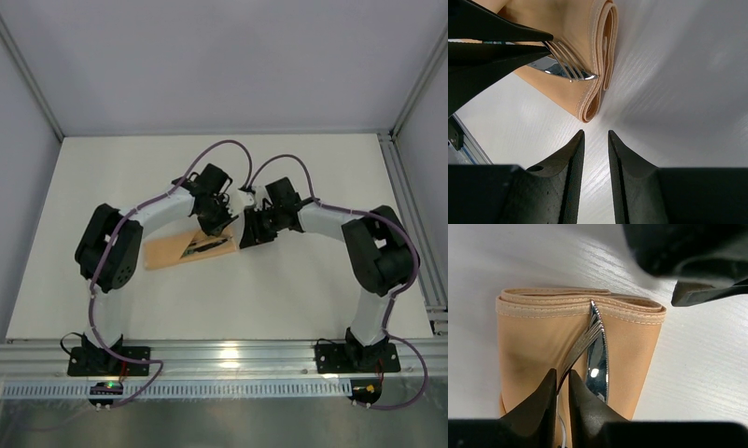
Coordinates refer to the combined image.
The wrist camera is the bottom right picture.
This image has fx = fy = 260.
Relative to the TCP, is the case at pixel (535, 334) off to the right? No.
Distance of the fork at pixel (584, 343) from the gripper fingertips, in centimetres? 2.1
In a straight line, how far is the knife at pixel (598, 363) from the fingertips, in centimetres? 2.2
